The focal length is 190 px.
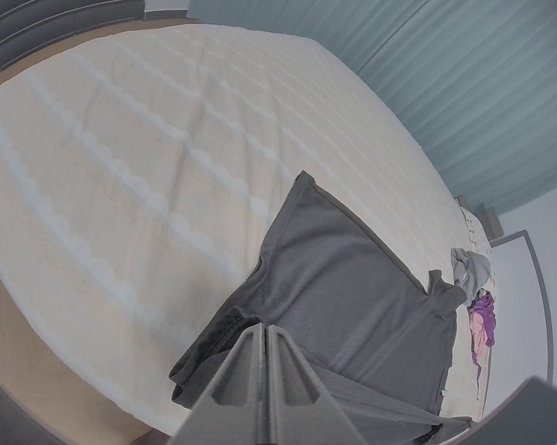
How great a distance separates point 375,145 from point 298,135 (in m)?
0.308

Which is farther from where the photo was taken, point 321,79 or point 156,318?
point 321,79

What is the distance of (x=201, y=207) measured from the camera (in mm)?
185

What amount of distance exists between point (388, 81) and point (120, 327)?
1683 mm

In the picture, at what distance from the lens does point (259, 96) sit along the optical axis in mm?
312

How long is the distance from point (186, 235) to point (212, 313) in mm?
75

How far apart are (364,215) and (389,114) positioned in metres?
0.882

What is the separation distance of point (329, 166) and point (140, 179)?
282 millimetres

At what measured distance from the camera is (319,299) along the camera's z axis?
211mm

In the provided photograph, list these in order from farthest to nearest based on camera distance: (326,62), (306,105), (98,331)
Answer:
(326,62), (306,105), (98,331)

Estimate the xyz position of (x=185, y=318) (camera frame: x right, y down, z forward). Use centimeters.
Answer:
(-7.7, 8.0, 14.0)

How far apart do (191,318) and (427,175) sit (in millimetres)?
1055

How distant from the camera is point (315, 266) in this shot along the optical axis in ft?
0.744

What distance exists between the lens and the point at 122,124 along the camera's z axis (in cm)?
16.8

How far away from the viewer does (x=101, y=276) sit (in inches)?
4.56

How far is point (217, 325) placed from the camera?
0.477 ft

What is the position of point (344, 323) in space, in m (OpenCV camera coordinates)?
(0.082, 0.122, 0.216)

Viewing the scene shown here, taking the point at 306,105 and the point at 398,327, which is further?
the point at 306,105

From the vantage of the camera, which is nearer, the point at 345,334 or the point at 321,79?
the point at 345,334

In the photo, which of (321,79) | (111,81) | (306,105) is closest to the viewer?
(111,81)

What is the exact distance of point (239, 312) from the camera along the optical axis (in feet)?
0.515

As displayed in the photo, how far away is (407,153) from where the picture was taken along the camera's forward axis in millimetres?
702

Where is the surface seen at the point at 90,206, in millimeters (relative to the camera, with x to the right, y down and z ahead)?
(-165, -17, 127)
